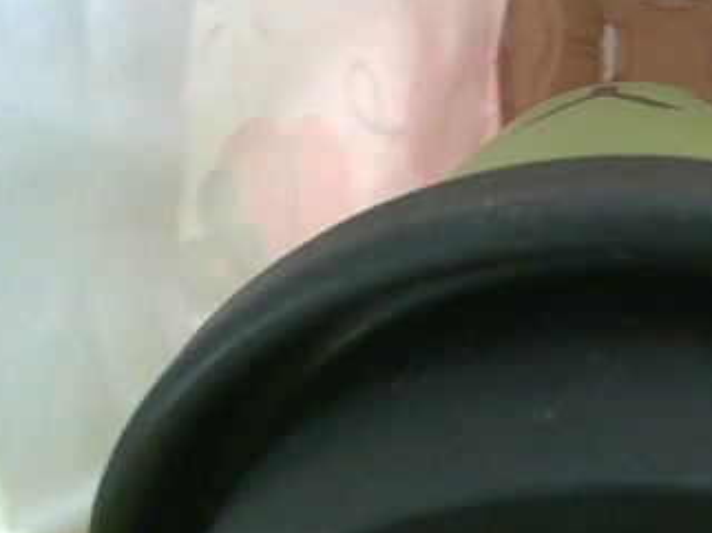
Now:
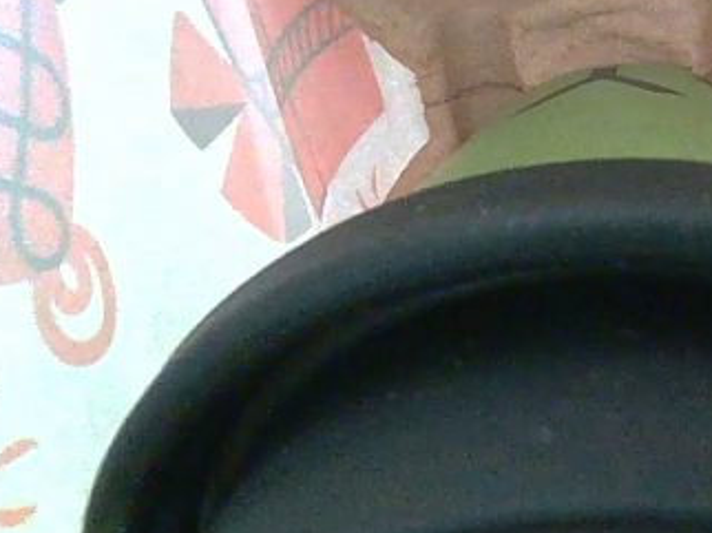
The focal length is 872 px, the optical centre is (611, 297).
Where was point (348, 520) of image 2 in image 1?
on the gripper
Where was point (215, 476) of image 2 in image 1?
on the gripper
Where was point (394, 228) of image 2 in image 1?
on the gripper
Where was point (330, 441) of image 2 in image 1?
on the gripper
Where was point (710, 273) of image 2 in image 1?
on the gripper
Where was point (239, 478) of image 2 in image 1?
on the gripper
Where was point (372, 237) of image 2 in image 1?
on the gripper
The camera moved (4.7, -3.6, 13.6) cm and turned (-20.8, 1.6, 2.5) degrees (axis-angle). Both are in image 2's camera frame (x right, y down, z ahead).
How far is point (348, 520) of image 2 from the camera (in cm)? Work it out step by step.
Match in image 1: it moves with the camera, so can't triangulate
Depth: about 5.2 cm
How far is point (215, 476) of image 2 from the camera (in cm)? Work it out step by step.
Match in image 1: it moves with the camera, so can't triangulate
Depth: about 6.7 cm
